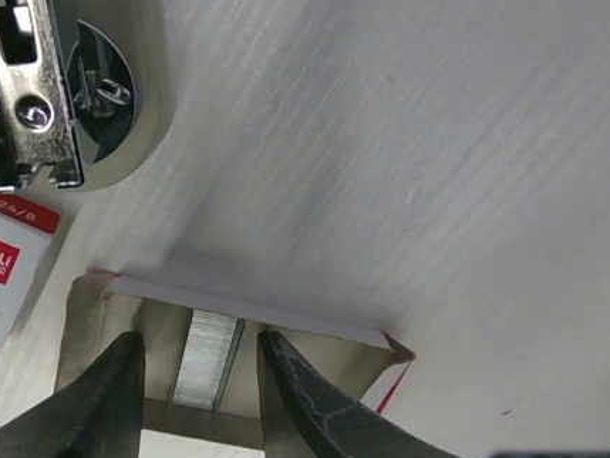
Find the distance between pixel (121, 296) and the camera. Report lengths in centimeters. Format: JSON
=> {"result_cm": 13.4}
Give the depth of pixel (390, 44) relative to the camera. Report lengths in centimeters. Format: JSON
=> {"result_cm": 12.1}
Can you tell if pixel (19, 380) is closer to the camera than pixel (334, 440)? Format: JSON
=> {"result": false}
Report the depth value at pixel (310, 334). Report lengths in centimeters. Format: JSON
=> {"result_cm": 14.4}
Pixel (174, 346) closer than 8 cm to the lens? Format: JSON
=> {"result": false}
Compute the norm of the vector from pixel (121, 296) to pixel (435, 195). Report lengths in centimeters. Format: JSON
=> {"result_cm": 7.2}
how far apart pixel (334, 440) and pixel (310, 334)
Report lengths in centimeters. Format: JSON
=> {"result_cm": 6.3}
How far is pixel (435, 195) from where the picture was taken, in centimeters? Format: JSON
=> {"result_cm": 13.8}
